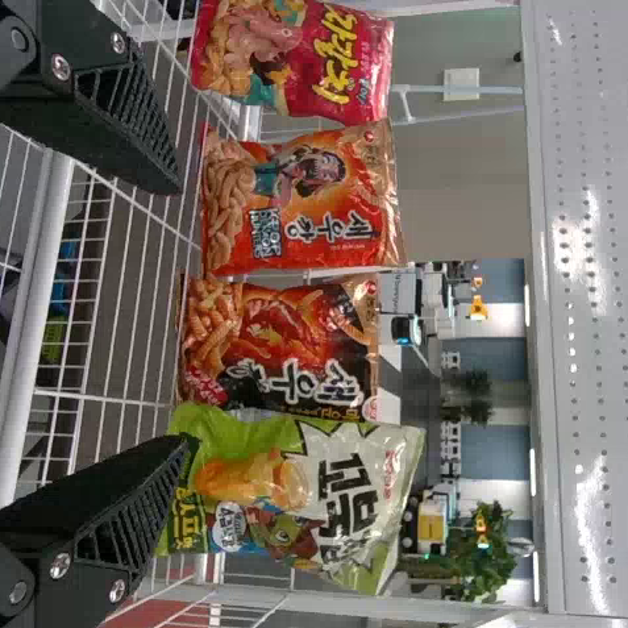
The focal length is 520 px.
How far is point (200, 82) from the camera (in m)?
0.53
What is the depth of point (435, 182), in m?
1.70
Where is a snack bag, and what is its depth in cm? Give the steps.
Location: (302, 58)
Opposite edges: (194, 41), (390, 71)
Apparent size = √((390 - 194)² + (71 - 41)²) = 198 px
Actual size ≈ 22.2 cm
Depth = focal length × actual size / apparent size = 520 × 22.2 / 198 = 58.3 cm
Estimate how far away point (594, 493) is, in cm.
48.4
